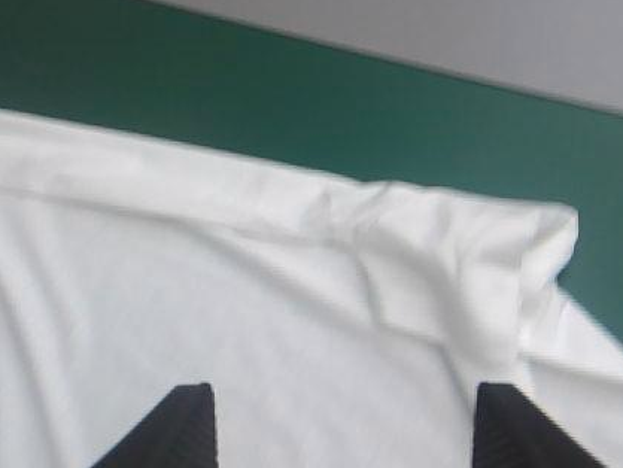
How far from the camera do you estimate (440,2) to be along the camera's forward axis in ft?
1.83

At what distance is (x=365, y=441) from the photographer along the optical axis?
0.41 metres

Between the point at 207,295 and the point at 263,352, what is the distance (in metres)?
0.06

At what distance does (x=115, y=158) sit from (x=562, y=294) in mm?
318

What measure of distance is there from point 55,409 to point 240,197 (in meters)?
0.17

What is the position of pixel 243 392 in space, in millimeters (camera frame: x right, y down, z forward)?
(-38, 90, 418)

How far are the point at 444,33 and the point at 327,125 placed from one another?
0.11 meters

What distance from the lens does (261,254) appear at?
47.0 cm

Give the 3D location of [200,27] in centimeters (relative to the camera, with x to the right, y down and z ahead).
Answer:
(-8.8, -16.4, 59.0)

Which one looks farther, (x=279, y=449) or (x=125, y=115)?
(x=125, y=115)

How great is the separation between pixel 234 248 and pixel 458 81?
0.20m

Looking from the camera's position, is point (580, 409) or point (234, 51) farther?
point (234, 51)

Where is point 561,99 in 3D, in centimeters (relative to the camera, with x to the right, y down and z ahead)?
(17.5, -9.4, 51.4)

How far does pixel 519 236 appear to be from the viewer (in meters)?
0.46

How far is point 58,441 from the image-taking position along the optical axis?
1.387 ft

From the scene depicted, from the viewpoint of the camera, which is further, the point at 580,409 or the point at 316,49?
the point at 316,49

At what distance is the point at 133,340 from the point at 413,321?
0.551 feet

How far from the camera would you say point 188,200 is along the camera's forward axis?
50.5 cm

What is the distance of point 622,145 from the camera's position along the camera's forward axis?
490mm

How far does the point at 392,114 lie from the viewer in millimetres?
527

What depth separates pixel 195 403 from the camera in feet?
0.36
